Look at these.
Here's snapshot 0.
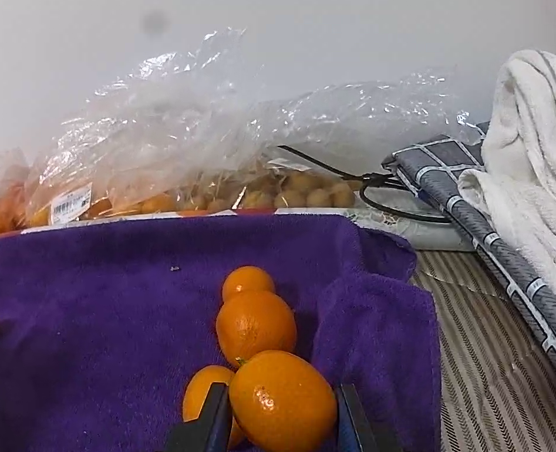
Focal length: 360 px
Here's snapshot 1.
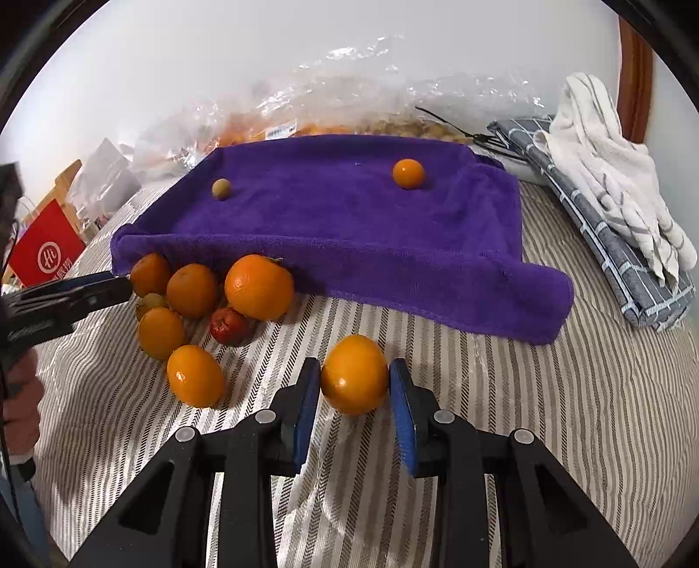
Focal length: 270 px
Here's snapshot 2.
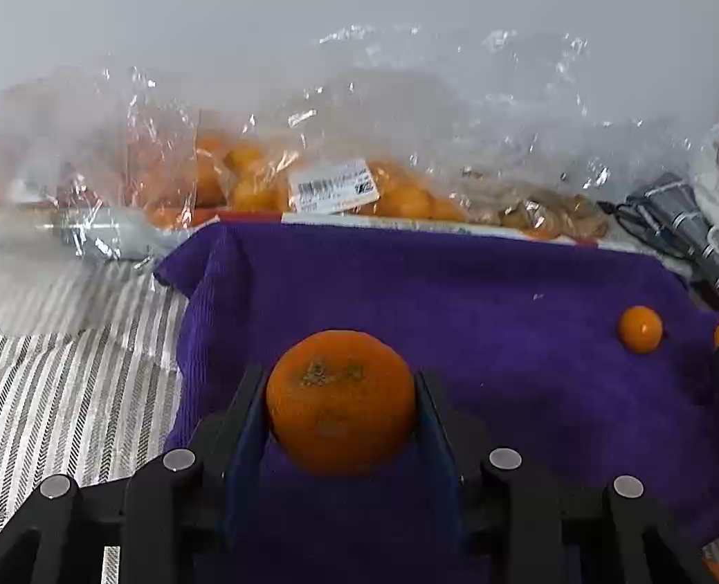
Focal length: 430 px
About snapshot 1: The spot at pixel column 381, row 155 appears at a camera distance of 0.276 m.
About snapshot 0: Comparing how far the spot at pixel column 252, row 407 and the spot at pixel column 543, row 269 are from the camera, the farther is the spot at pixel column 543, row 269.
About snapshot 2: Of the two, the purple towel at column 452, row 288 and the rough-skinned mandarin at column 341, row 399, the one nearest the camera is the rough-skinned mandarin.
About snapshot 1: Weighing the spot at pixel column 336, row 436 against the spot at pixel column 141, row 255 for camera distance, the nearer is the spot at pixel column 336, row 436.
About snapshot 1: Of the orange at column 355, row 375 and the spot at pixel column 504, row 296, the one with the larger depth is the spot at pixel column 504, row 296.
